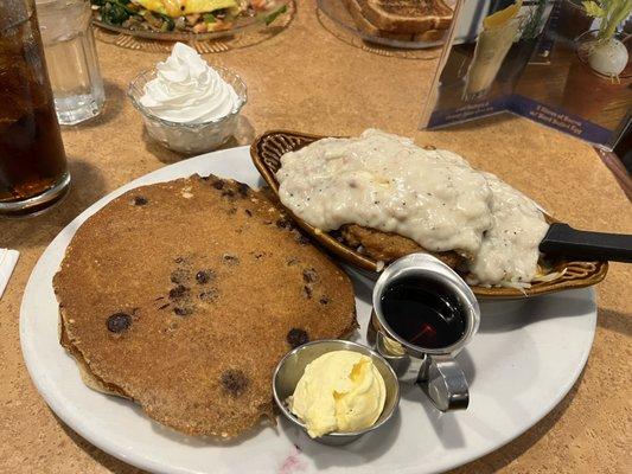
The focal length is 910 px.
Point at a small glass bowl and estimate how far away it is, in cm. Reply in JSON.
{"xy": [190, 130], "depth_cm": 64.0}
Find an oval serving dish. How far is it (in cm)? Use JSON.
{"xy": [350, 255], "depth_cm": 53.9}
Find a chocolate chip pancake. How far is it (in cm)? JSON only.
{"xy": [196, 302], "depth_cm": 50.7}
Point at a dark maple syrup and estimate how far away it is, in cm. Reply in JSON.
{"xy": [423, 312], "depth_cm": 51.0}
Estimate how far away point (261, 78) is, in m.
0.773
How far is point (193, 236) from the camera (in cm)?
54.3
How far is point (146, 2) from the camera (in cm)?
77.7
